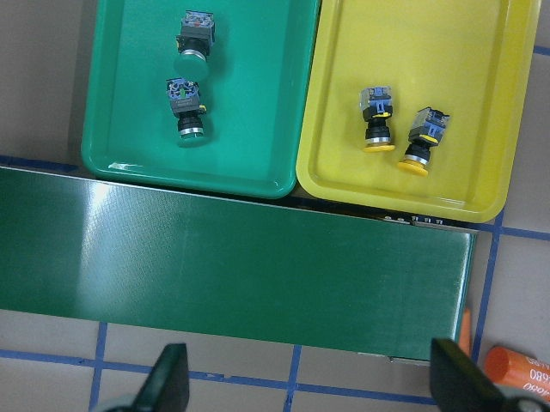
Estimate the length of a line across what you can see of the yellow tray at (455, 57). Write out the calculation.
True size ≈ 26.4 cm
Opposite edges: (310, 80), (521, 113)
Apparent size = √((521 − 310)² + (113 − 80)²) = 214 px
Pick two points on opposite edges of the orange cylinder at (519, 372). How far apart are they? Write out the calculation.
True size ≈ 4.2 cm
Opposite edges: (515, 386), (525, 355)
Apparent size = √((525 − 515)² + (386 − 355)²) = 33 px
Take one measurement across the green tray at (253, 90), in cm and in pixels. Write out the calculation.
True size ≈ 25.0 cm
Opposite edges: (90, 75), (304, 100)
Apparent size = √((304 − 90)² + (100 − 75)²) = 215 px
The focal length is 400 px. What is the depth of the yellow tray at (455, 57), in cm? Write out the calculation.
Depth = focal length × true size / apparent size = 400 × 26.4 / 214 = 49.3 cm
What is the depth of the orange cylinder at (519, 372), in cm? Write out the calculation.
Depth = focal length × true size / apparent size = 400 × 4.2 / 33 = 50.9 cm
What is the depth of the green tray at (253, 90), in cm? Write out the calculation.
Depth = focal length × true size / apparent size = 400 × 25.0 / 215 = 46.5 cm
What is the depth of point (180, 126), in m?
0.466
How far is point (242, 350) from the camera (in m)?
0.512
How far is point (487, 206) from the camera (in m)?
0.496
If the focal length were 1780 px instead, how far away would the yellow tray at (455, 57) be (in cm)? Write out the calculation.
Depth = focal length × true size / apparent size = 1780 × 26.4 / 214 = 219.6 cm
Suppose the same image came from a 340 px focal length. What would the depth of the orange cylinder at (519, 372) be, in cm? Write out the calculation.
Depth = focal length × true size / apparent size = 340 × 4.2 / 33 = 43.3 cm
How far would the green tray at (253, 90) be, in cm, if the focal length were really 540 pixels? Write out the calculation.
Depth = focal length × true size / apparent size = 540 × 25.0 / 215 = 62.8 cm
